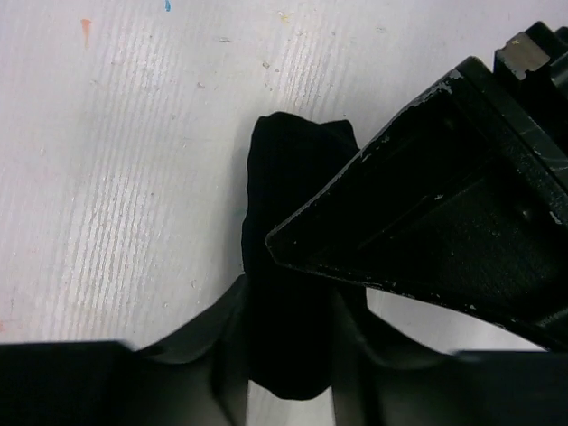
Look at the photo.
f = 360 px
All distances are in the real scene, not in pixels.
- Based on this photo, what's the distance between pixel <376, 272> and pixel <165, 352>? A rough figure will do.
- Approx. 7 centimeters
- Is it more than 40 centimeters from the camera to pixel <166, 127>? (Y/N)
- N
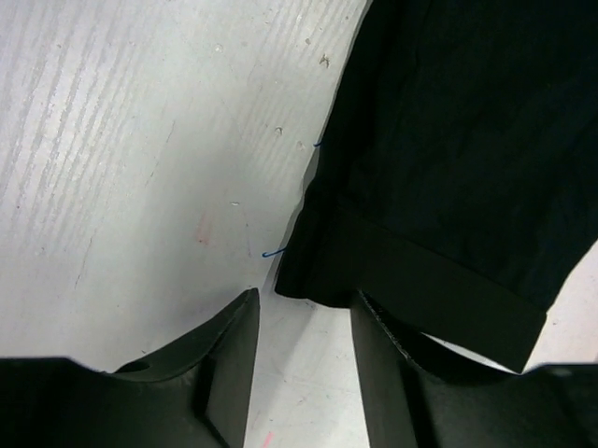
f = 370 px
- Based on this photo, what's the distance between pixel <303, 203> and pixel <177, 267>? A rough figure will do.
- Approx. 6 centimeters
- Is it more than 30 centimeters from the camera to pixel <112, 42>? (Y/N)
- N
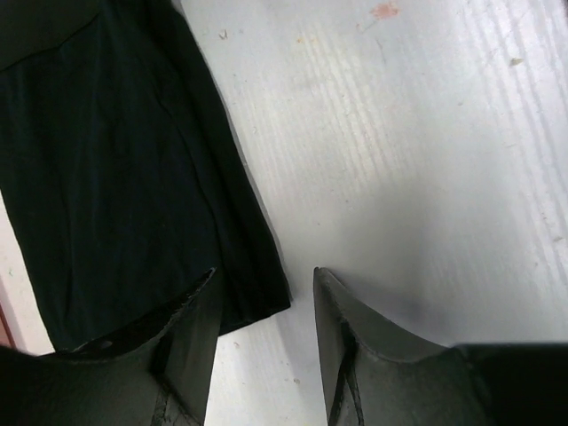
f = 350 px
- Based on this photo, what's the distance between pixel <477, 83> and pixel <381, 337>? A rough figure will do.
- Approx. 9 centimeters
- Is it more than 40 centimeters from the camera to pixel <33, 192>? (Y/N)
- N
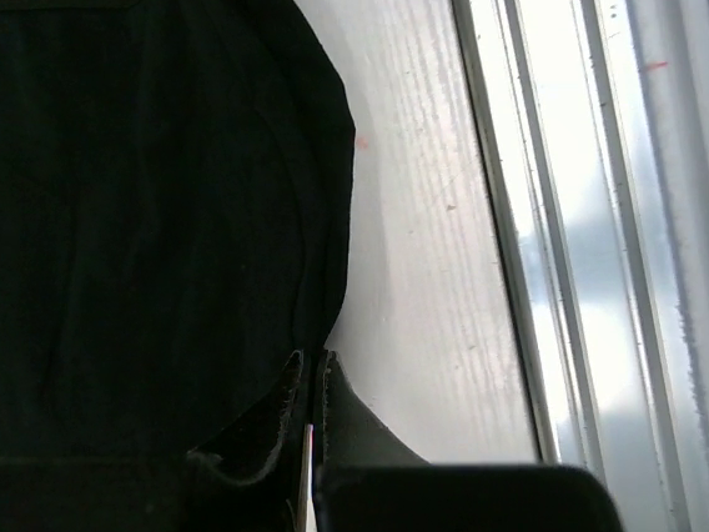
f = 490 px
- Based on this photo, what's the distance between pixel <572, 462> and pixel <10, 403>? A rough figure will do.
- Approx. 24 centimeters
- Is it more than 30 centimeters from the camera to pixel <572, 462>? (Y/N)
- N
